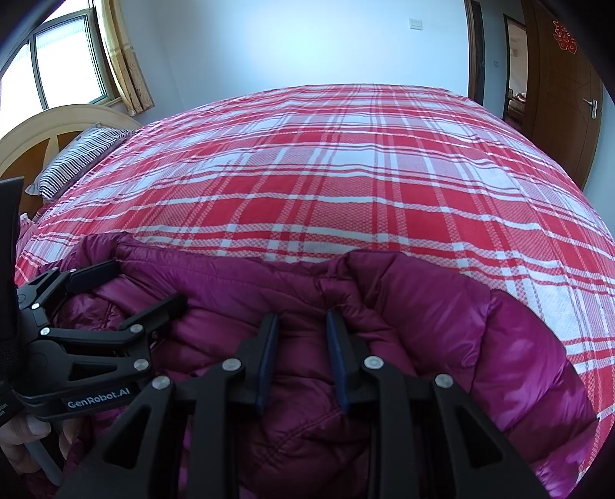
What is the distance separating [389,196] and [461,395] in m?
0.153

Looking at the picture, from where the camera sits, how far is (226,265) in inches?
5.29

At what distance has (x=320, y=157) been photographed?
231 millimetres

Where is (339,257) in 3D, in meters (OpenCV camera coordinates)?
(0.021, -0.002, 0.122)

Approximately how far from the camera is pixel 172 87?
4.655 ft

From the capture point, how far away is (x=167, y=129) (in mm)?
616

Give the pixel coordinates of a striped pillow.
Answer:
(77, 161)

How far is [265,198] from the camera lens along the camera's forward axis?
19.1cm

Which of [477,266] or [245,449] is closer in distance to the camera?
[245,449]

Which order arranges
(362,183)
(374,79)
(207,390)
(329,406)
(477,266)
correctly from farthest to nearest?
(374,79), (362,183), (477,266), (329,406), (207,390)

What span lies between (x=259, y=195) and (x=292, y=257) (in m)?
0.082

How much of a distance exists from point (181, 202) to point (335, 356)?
21.2 centimetres

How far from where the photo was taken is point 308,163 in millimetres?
225

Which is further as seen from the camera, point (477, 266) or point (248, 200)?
point (248, 200)

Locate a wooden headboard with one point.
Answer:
[58, 123]

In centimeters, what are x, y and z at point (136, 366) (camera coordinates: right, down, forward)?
(-7.1, 4.5, 7.6)

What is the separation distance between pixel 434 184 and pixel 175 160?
1.232 feet

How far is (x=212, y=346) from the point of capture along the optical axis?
0.110m

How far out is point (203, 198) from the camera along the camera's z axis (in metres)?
0.211
